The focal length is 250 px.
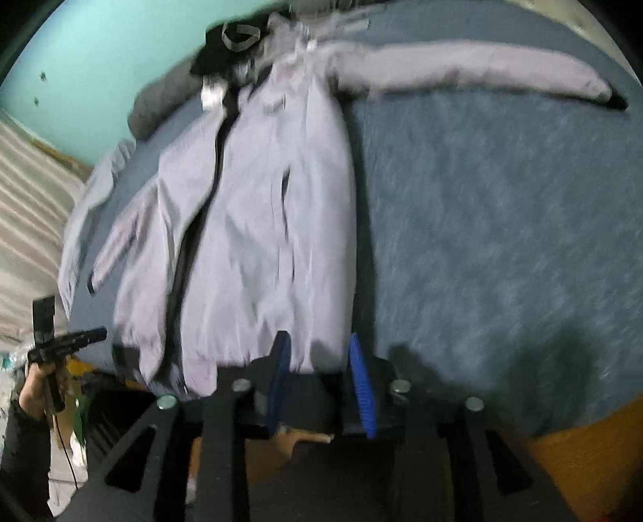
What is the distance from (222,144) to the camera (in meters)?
0.401

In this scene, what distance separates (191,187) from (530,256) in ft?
1.639

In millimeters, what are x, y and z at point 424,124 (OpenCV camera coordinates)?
(107, -144, 217)

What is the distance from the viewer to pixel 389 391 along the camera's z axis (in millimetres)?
73

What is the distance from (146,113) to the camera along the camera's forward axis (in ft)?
2.832

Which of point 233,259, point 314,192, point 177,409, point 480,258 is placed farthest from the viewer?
point 233,259

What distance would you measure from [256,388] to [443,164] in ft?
0.688

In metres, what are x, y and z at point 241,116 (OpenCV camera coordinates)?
(-0.145, -0.271, 0.388)

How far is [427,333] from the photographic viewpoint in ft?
0.483

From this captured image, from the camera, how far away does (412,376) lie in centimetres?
14.1

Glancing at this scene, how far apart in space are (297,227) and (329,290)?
7.5 centimetres

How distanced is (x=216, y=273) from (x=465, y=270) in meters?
0.237

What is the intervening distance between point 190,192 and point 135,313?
24.0 centimetres

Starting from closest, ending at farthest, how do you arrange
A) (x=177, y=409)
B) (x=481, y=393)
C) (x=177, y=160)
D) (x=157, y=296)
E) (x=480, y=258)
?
(x=177, y=409) < (x=481, y=393) < (x=480, y=258) < (x=157, y=296) < (x=177, y=160)

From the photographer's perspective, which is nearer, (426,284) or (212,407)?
(212,407)

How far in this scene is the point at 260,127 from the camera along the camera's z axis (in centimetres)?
35.2

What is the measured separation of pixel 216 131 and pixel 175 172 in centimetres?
14.5

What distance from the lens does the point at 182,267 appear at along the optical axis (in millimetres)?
310

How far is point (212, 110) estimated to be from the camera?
1.660 ft

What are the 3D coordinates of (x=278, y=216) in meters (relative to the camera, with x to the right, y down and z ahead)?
(-0.042, -0.043, 0.236)

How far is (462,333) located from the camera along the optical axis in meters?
0.136

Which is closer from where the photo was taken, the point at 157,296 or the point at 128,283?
the point at 157,296

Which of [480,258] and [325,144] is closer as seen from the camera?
[480,258]
